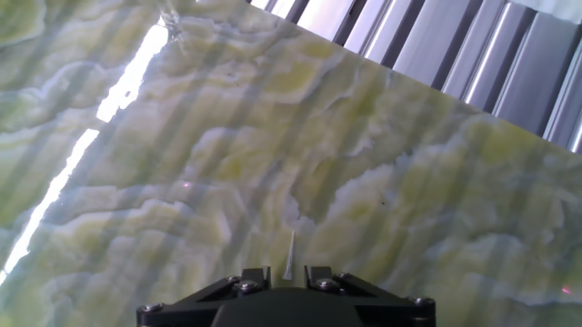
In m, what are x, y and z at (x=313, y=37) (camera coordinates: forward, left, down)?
(0.309, -0.015, -0.092)

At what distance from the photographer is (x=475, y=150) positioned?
28.8 cm

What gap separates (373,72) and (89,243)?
23.2 cm

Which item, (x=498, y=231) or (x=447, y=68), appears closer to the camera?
(x=498, y=231)

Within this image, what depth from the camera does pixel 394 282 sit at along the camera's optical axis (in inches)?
10.63

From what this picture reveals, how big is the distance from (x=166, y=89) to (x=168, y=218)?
0.09 metres

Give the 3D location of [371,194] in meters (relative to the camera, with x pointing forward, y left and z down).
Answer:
(0.283, -0.053, 0.024)

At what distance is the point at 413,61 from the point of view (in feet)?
1.00

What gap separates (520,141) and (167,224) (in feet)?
0.82

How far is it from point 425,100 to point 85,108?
0.808 feet

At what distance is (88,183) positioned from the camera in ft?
0.94

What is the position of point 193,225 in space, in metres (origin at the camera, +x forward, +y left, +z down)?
(0.280, 0.068, 0.045)

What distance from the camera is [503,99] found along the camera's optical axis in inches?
11.73

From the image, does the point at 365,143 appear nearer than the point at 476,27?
Yes

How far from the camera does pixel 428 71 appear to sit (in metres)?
0.30

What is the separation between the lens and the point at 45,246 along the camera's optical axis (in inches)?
10.93

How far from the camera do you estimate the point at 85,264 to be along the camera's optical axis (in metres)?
0.28

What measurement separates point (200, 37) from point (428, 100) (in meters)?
0.17

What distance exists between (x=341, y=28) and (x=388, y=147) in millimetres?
99

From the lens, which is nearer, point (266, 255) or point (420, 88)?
point (266, 255)

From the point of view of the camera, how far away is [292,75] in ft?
0.99
